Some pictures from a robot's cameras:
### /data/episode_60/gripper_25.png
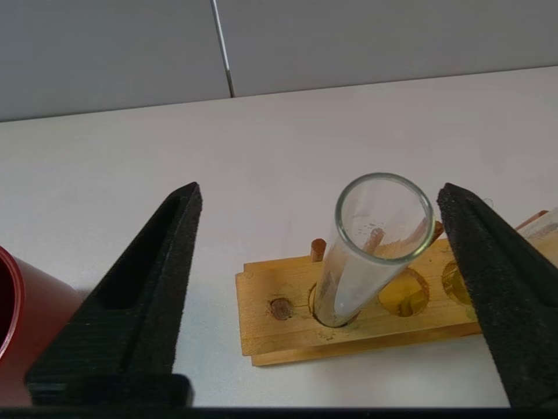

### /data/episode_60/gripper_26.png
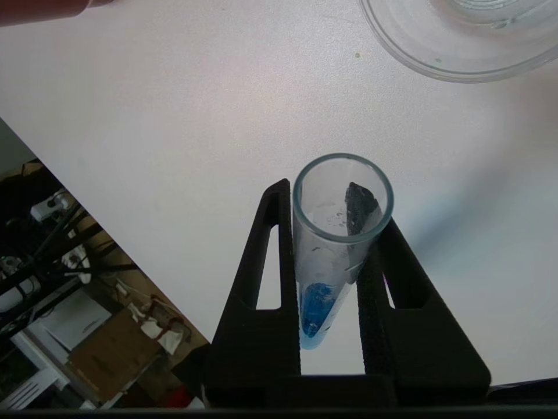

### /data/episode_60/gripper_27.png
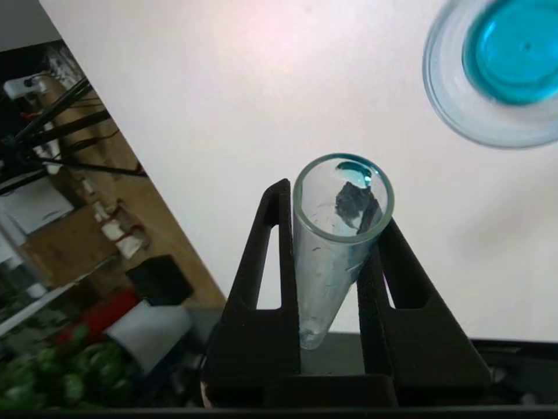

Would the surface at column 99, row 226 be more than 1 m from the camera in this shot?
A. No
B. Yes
B. Yes
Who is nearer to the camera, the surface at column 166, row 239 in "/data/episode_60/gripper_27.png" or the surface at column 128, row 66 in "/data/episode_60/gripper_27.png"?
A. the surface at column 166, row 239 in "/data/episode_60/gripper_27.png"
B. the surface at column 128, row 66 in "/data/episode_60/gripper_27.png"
B. the surface at column 128, row 66 in "/data/episode_60/gripper_27.png"
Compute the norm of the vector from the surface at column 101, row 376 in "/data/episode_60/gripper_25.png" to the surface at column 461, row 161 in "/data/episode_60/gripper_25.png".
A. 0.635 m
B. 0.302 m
B. 0.302 m
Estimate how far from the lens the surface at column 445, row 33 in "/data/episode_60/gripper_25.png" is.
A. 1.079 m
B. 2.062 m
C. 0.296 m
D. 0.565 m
C. 0.296 m
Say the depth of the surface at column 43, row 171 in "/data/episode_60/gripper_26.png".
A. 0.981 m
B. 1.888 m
B. 1.888 m
